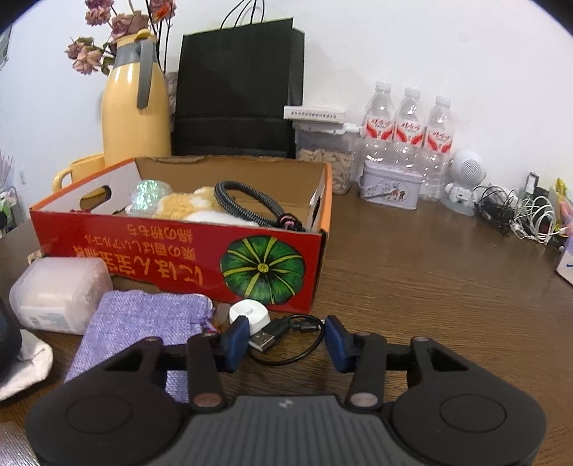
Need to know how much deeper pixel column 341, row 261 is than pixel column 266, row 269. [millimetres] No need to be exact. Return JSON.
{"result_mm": 92}
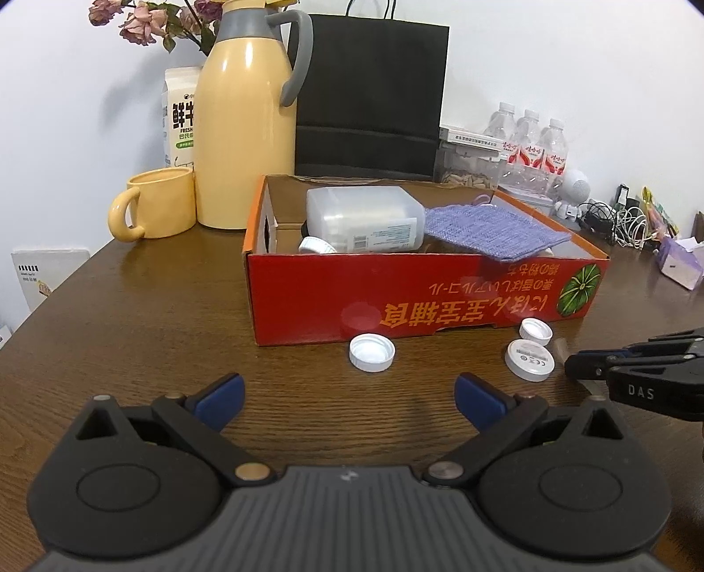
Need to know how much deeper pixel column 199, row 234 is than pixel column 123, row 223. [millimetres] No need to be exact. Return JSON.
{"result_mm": 71}
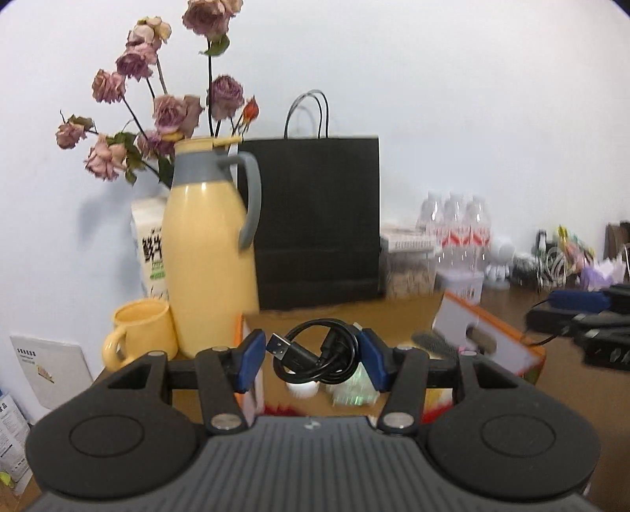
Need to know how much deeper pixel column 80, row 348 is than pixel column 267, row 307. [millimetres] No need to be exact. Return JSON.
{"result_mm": 102}
